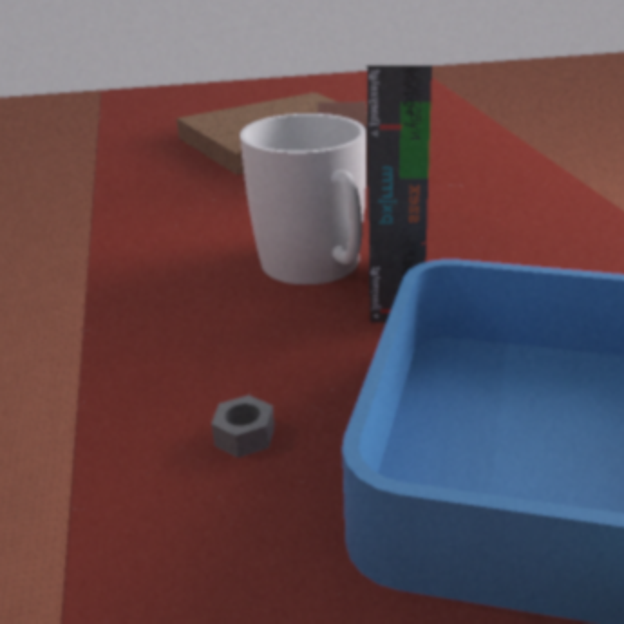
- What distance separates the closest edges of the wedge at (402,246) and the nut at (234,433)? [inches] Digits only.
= 5.2
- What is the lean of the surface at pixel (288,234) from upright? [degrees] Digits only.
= 4
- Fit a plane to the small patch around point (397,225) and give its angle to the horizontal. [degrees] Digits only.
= 90
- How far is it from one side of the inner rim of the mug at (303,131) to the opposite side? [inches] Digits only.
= 3.6
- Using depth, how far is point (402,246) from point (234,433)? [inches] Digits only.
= 7.1
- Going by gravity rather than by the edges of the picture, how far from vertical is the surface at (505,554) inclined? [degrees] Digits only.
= 0
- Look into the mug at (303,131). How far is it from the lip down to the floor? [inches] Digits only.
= 4.4
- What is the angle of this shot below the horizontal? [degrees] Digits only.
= 31
